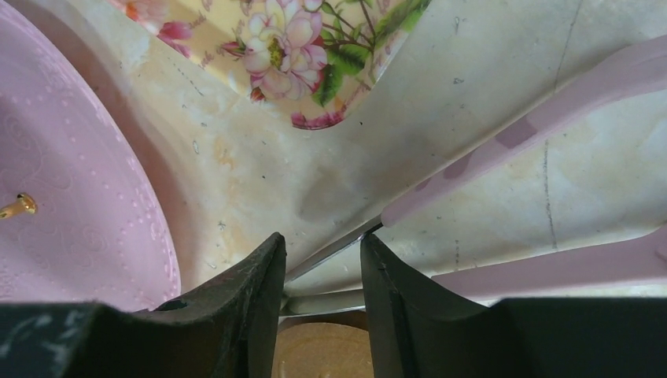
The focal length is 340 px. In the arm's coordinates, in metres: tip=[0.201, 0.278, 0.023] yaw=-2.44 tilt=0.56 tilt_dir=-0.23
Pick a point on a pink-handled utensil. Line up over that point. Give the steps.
Pink-handled utensil: pixel (628, 75)
Spot straight below the gripper: (332, 227)
Error right in the picture: about 0.092 m
Error up in the picture: about 0.072 m
Picture right, in the arm's axes = (cos(yaw), sin(yaw)) = (cos(-2.44), sin(-2.44)) = (-0.764, -0.645)
Picture up, in the arm's axes = (-sin(yaw), cos(yaw)) = (0.645, -0.764)
Move = error right * picture right + error up * picture up = 0.092 * (-0.764, -0.645) + 0.072 * (0.645, -0.764) = (-0.024, -0.114) m
New position = tip + move = (0.201, 0.278) + (-0.024, -0.114) = (0.177, 0.164) m
Length of the move = sqrt((-0.024)^2 + (-0.114)^2) = 0.116 m
Lined up before the move (within 0.02 m)? 0.116 >= 0.02, so no
